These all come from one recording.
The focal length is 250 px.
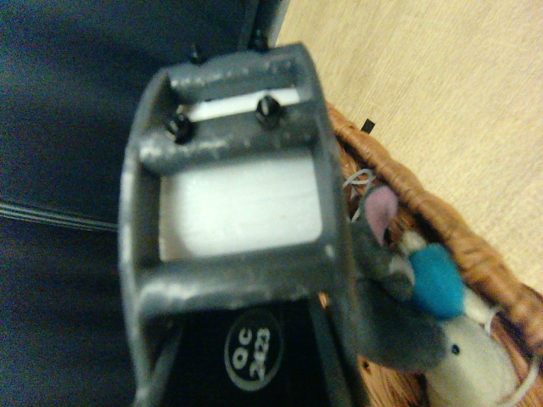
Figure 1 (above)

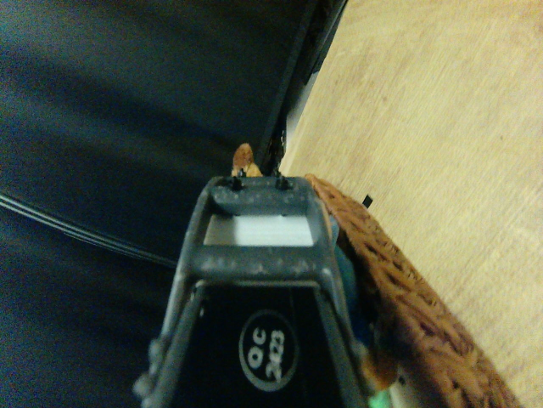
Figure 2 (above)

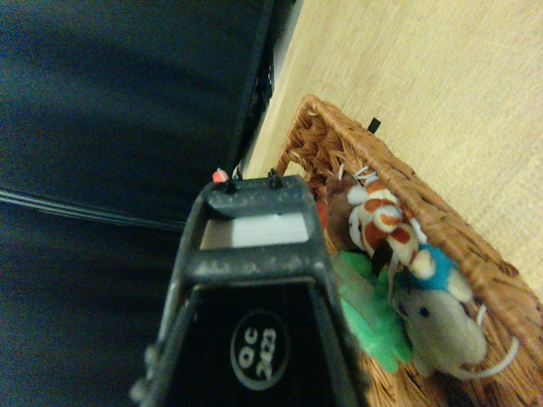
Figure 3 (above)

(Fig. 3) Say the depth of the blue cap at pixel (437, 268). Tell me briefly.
Around 5.3 inches.

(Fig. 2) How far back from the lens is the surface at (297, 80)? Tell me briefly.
23.5 inches.

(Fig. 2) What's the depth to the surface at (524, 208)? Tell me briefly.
Maybe 5.4 inches.

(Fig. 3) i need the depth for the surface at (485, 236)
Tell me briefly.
Approximately 5.5 inches.

